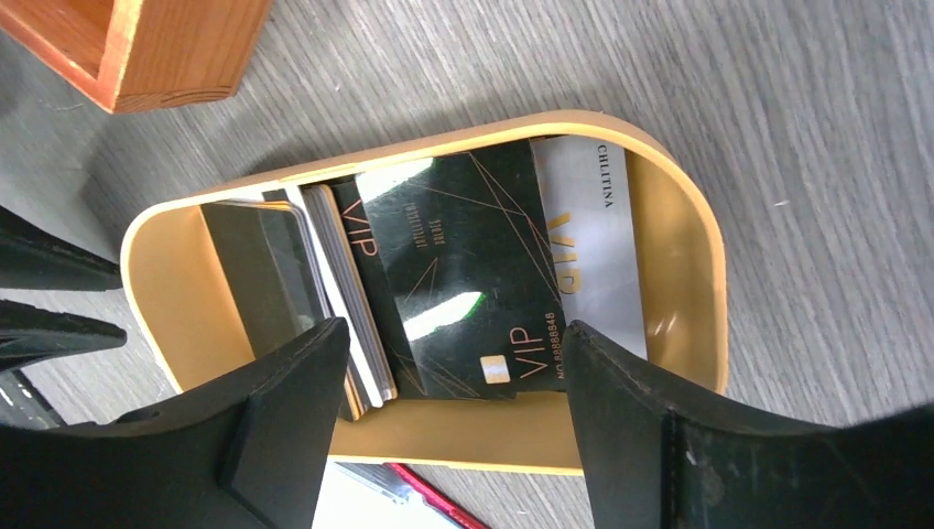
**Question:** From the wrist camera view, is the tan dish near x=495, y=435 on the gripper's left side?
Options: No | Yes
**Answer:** No

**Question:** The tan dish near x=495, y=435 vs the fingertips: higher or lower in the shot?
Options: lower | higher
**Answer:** lower

